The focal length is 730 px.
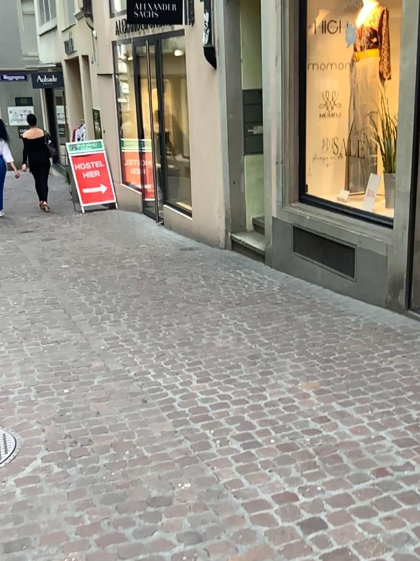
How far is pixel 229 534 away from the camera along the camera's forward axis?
8.59ft

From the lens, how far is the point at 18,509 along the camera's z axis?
2.86 meters

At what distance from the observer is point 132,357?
4.66m

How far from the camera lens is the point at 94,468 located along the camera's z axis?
3198 mm

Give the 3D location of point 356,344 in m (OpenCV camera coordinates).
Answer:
(0.93, 0.40, 4.63)

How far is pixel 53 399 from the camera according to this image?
13.3 feet

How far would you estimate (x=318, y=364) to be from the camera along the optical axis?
4.33m

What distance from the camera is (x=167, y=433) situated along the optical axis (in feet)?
11.6

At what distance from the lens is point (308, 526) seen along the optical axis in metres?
2.63

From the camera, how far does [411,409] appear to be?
11.7ft

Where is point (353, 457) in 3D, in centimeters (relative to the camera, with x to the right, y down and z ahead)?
(62, 77, 313)

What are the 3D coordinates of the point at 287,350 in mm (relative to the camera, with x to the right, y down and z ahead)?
(491, 445, 4609)
